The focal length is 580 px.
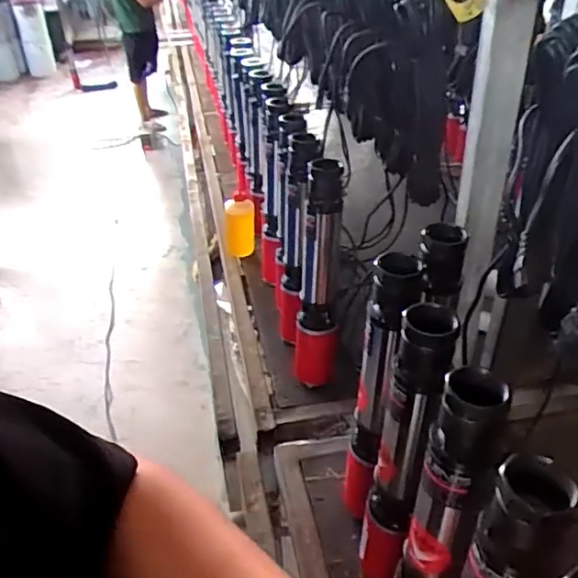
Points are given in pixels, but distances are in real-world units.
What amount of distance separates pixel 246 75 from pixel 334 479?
3.349 feet

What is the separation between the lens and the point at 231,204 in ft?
4.888

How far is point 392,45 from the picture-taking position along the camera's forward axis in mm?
907

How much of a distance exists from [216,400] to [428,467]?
0.630 m

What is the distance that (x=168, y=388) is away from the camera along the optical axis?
2.255 meters

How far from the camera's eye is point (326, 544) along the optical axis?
86.3 cm

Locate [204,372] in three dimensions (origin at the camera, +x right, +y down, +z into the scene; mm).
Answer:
(-327, 323, 2252)

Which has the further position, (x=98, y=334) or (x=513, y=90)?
(x=98, y=334)

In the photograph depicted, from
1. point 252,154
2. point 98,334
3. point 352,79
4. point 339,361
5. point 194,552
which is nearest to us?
point 194,552

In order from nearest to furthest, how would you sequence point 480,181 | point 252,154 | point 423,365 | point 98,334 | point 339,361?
point 423,365 < point 480,181 < point 339,361 < point 252,154 < point 98,334

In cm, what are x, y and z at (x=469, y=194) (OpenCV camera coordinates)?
(28.3, -14.8, 91.8)

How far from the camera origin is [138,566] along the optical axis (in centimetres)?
41.7

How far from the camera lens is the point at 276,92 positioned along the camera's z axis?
132.0 centimetres

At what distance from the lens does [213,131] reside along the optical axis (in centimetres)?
235.7

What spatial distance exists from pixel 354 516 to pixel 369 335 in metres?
0.326

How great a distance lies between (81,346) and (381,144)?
167.0 cm

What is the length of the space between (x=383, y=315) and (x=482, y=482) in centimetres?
23.1

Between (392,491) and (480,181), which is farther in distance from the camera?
(480,181)

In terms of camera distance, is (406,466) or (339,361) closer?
(406,466)

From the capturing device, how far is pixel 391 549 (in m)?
0.801

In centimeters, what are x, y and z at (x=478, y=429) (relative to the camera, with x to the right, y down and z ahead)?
(15.9, 11.8, 49.1)

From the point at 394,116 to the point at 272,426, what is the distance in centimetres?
65.2

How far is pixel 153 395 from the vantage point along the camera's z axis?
2.265 meters
